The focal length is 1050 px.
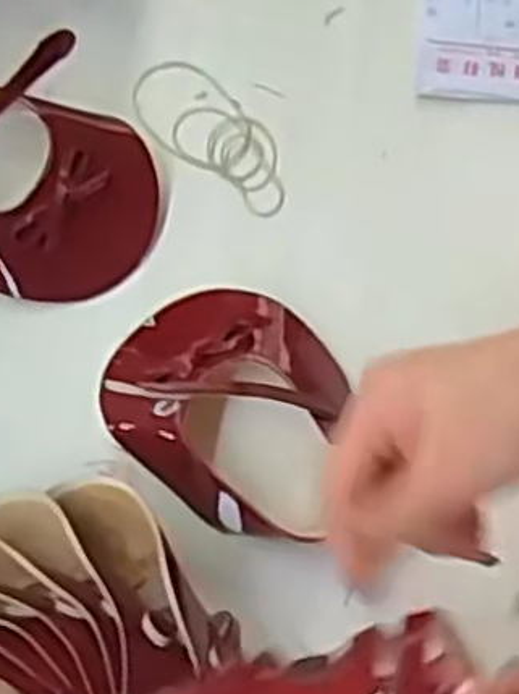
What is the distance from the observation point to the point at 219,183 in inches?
27.65

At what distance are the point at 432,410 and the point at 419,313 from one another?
331mm

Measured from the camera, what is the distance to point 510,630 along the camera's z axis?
59.9 centimetres

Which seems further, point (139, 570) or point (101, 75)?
point (101, 75)

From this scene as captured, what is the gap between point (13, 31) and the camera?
2.409 ft

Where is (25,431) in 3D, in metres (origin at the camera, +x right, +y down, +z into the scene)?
(-0.143, 0.053, 0.661)

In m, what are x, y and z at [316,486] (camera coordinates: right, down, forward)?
(0.032, 0.078, 0.589)

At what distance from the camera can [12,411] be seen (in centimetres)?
66.6

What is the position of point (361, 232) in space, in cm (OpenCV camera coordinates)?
(6.8, -7.4, 70.3)

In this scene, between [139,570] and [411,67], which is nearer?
[139,570]

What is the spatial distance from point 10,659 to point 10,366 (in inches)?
8.07

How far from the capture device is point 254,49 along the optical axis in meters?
0.74

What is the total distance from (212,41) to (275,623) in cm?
38.8

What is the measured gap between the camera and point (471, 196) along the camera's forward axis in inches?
27.77

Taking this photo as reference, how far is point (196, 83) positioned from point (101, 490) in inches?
11.47

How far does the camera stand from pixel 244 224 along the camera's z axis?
0.70 m

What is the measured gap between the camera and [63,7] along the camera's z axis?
0.74m

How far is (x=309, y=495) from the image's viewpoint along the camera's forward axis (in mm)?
588

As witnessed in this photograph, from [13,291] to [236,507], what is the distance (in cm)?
21.0

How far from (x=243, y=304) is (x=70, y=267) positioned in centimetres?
11.0
